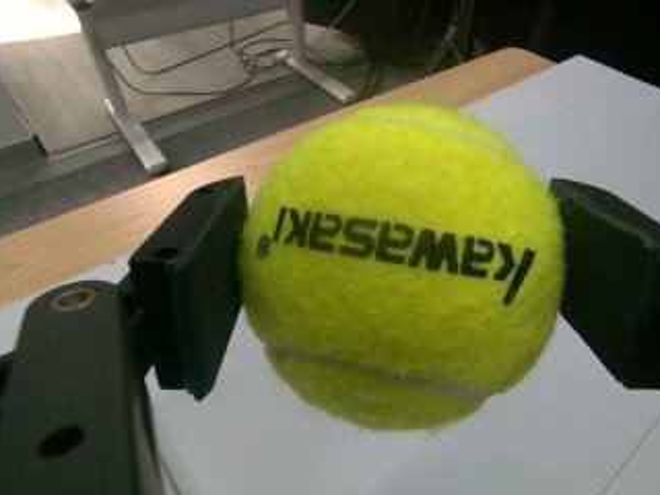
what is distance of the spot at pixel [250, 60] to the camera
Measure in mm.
Approximately 2093 millimetres.
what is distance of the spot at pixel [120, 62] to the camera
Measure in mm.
Approximately 2061 millimetres.
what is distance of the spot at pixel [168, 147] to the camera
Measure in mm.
Approximately 1620 millimetres.
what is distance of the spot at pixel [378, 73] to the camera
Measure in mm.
Approximately 1961 millimetres.
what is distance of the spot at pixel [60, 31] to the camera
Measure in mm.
Approximately 2314 millimetres.
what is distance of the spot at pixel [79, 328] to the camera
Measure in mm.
Approximately 70 millimetres.
